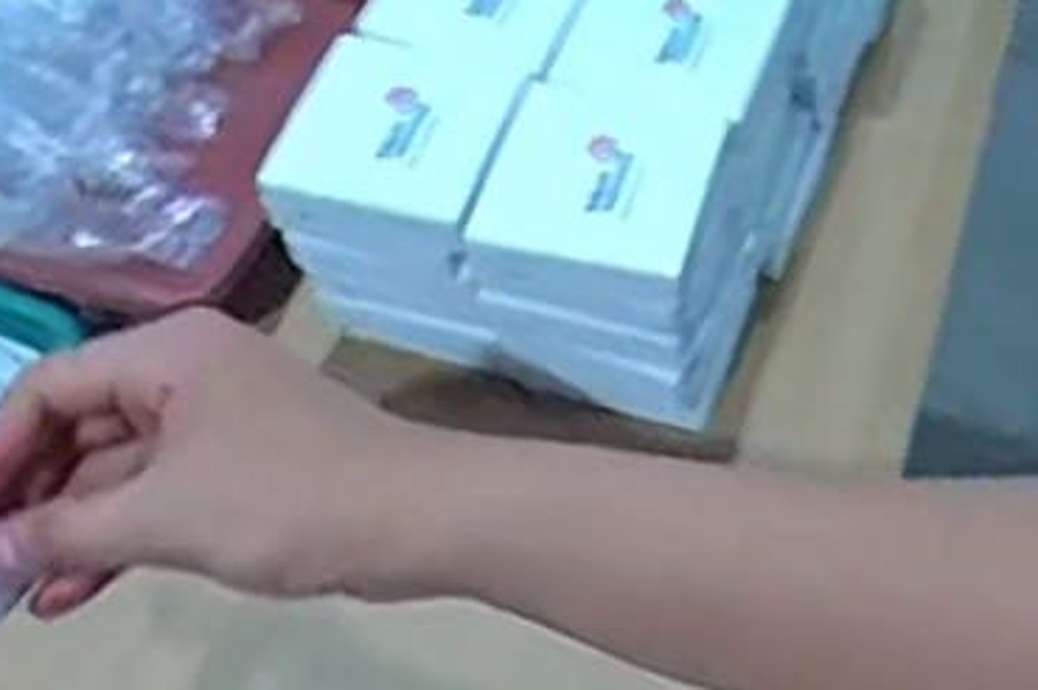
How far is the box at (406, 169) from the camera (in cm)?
65.0
